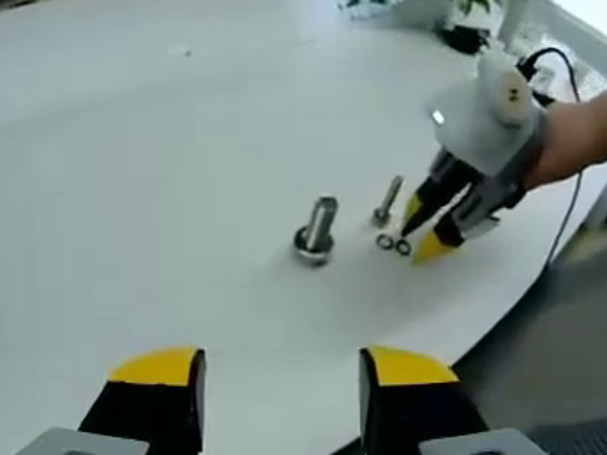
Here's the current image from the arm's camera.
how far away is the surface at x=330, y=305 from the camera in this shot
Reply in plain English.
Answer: Depth: 12.2 inches.
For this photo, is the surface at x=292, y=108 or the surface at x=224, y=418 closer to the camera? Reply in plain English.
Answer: Going with the surface at x=224, y=418.
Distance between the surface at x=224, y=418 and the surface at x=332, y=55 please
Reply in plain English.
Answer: My estimate is 24.5 inches.
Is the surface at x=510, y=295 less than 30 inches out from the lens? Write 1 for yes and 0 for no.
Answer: 1
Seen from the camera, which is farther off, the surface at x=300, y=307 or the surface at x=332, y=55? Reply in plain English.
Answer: The surface at x=332, y=55, it's more distant.
